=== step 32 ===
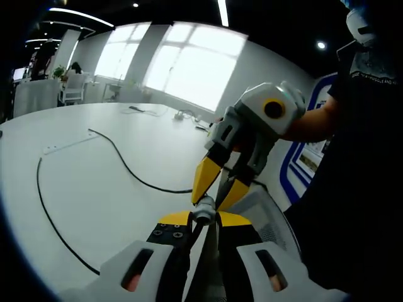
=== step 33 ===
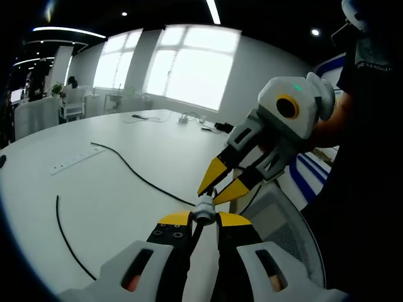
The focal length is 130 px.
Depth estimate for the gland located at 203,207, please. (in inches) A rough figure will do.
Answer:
Around 5 inches.
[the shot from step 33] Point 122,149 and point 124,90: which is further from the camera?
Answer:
Point 124,90.
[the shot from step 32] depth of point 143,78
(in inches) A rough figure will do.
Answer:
Around 98 inches.
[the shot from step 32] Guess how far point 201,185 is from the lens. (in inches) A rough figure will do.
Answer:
Around 5 inches.
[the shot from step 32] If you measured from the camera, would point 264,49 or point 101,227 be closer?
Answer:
Point 101,227.
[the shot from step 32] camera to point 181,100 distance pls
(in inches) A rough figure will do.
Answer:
Around 96 inches.
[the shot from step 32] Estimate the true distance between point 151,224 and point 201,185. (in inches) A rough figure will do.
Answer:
Around 9 inches.
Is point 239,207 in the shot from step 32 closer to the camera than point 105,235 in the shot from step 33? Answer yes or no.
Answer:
No.
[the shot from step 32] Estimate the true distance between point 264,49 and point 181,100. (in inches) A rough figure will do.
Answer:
Around 76 inches.
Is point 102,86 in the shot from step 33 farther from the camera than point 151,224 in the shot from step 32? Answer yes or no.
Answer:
Yes.
